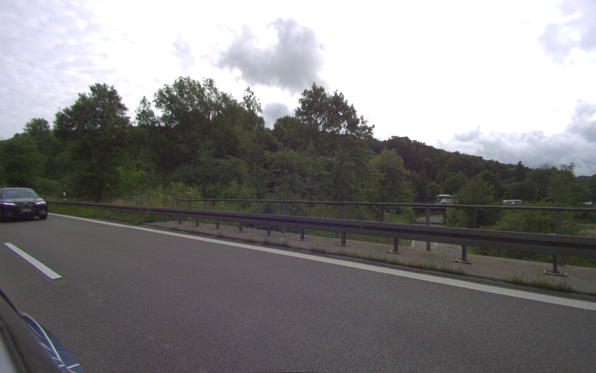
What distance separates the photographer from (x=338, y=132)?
38.8 m

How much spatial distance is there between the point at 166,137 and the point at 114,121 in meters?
5.90

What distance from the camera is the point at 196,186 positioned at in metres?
26.1

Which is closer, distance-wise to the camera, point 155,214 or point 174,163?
point 155,214

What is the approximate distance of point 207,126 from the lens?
37.8 m

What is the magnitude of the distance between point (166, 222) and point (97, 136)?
21767mm

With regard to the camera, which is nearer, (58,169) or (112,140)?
(112,140)

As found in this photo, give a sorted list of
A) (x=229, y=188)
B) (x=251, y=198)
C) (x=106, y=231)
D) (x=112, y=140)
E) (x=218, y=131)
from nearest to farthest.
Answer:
1. (x=106, y=231)
2. (x=251, y=198)
3. (x=229, y=188)
4. (x=112, y=140)
5. (x=218, y=131)

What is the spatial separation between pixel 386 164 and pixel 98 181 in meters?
41.1

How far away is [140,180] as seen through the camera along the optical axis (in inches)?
1638

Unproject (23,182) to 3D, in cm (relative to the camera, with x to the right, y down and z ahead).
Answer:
(-3970, -47, 4550)

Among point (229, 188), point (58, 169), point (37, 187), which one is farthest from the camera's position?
point (58, 169)

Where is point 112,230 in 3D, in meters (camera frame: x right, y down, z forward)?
(-7.47, 1.80, 12.77)

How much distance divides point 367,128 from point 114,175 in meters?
28.6

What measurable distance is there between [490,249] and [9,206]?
22607mm

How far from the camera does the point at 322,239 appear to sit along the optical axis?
1633 cm

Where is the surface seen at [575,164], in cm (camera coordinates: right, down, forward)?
(2353, -167, 2588)

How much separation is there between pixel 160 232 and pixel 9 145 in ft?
172

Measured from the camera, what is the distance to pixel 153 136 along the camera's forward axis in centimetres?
3641

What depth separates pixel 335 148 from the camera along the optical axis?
1492 inches

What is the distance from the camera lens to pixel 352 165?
40.0 m

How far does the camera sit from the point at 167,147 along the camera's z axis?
3838 centimetres

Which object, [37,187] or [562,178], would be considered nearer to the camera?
[562,178]
